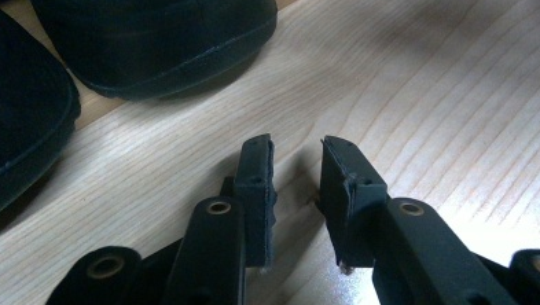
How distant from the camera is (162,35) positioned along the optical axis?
8.6 cm

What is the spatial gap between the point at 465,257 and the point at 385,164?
0.065 m

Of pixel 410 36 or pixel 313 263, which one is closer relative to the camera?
pixel 313 263

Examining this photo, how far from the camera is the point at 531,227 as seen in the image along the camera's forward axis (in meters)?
0.110

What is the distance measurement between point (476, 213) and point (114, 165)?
0.136 metres

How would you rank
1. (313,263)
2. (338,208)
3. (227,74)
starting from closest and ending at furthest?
(338,208), (313,263), (227,74)

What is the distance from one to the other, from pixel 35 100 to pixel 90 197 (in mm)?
37

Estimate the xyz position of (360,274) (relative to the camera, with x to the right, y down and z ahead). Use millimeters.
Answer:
(30, 41, 100)

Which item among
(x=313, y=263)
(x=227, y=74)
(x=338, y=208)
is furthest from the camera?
(x=227, y=74)

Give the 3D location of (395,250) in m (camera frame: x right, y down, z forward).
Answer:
(0.027, 0.021, 0.063)

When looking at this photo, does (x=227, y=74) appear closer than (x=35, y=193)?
No

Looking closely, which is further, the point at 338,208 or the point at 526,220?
the point at 526,220

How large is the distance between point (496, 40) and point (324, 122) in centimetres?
10.5

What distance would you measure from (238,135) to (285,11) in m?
0.073

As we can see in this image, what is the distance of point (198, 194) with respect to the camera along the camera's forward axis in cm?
10.8

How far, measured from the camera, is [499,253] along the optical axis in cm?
10.5

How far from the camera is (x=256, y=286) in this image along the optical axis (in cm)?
9.7

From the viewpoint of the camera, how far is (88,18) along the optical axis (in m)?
0.080

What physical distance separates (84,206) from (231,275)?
0.079 m

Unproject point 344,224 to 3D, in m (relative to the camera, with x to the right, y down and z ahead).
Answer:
(0.019, 0.018, 0.075)

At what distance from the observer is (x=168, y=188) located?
109 mm

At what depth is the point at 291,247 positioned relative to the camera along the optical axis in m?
0.102

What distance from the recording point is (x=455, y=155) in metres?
0.120
